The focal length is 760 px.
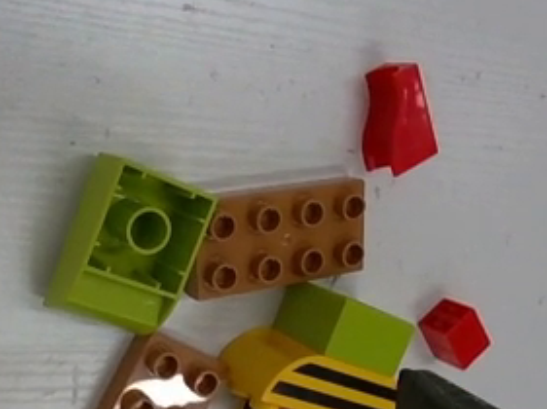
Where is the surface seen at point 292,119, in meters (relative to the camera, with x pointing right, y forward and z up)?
(0.006, 0.253, 0.027)

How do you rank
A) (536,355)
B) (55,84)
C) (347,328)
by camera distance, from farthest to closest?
(536,355)
(347,328)
(55,84)

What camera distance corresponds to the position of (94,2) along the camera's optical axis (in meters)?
0.21

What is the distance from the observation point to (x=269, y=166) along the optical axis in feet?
0.82

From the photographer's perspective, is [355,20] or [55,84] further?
[355,20]

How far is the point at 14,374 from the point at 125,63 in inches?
3.80

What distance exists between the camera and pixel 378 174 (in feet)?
0.90

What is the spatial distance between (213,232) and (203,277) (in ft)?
0.05

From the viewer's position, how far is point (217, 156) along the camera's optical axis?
24.0cm

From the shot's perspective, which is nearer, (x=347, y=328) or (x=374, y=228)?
(x=347, y=328)

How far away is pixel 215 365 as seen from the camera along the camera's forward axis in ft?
0.79

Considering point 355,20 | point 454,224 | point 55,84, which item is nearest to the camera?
point 55,84

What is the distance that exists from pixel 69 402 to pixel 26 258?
4.8 centimetres

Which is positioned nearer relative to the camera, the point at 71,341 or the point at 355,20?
the point at 71,341

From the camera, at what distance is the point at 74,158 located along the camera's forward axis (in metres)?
0.22

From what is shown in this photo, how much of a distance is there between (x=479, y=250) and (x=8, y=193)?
7.23 inches

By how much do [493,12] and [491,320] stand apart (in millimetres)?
118

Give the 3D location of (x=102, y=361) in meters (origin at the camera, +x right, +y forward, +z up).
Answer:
(-0.053, 0.230, -0.049)

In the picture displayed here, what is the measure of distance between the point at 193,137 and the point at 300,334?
7.2cm

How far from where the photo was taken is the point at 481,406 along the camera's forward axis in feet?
0.39

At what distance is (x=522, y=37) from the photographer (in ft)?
0.98

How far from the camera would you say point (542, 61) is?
12.06 inches

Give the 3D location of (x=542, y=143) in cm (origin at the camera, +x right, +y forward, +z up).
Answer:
(10.4, 31.4, 2.3)
